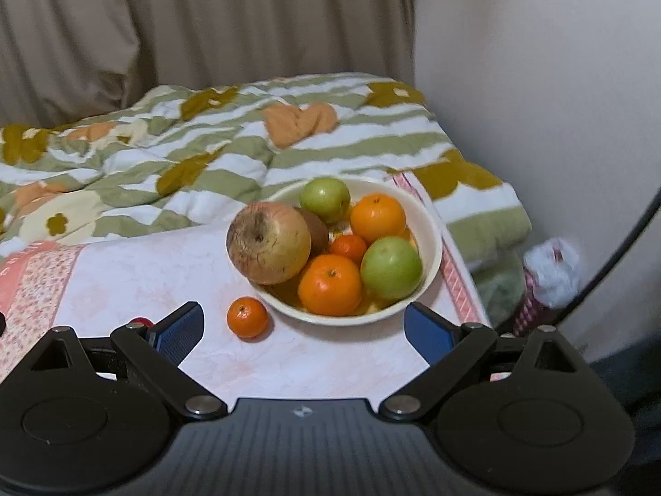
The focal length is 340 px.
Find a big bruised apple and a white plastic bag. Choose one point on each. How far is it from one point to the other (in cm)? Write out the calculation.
Big bruised apple: pixel (267, 238), depth: about 27.2 cm
White plastic bag: pixel (553, 263), depth: about 60.3 cm
Gap in the image plane: about 58.9 cm
Depth gap = 60.3 - 27.2 = 33.1 cm
Straight-line distance = sqrt(gap in the image plane^2 + depth gap^2) = sqrt(58.9^2 + 33.1^2) = 67.6 cm
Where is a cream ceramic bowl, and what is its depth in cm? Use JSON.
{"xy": [427, 236], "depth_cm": 33.6}
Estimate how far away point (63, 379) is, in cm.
5.6
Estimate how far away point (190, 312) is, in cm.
11.8
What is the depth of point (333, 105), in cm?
95.9
